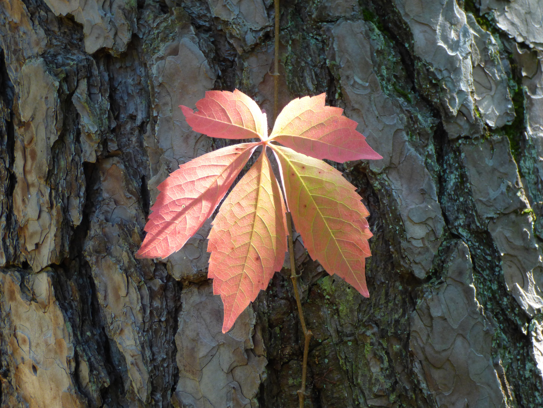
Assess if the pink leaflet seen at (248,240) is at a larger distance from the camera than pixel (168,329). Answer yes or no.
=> no
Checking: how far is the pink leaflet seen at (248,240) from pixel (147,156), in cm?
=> about 11.3 centimetres
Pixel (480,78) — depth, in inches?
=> about 12.0 inches
